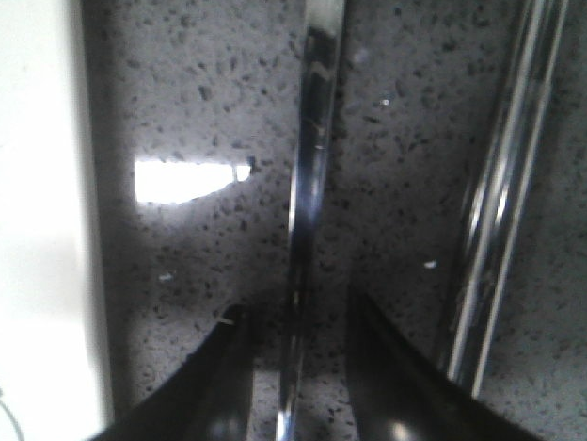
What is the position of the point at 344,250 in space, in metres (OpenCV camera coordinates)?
(0.013, 0.008, 0.121)

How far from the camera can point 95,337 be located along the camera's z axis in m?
0.128

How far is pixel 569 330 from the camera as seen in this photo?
127 mm

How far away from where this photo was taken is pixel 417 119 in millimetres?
111

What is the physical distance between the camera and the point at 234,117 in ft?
0.365

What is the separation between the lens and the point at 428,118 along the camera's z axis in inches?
4.35

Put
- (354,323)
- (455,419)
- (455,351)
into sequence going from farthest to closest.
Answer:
1. (455,351)
2. (354,323)
3. (455,419)

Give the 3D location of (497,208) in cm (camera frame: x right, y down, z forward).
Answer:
(5.1, -0.3, 11.6)

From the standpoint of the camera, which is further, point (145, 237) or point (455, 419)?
point (145, 237)

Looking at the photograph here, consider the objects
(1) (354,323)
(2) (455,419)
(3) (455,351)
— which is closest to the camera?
(2) (455,419)

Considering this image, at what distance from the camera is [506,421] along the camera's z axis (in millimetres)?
67

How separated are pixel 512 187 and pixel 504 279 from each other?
0.025 metres

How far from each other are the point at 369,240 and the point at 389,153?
0.023 meters

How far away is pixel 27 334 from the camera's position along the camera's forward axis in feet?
0.423

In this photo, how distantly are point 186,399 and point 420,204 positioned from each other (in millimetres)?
73

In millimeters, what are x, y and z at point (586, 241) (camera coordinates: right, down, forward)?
(75, 5, 119)

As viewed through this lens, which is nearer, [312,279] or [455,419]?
[455,419]

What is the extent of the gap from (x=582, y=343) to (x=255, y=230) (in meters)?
0.095

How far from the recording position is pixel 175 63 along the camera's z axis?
10.7 centimetres

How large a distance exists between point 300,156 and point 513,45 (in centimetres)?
5.4

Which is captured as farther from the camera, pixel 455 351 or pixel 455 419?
pixel 455 351

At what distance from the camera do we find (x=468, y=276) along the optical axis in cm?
12.2

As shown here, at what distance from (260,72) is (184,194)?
3.5 cm
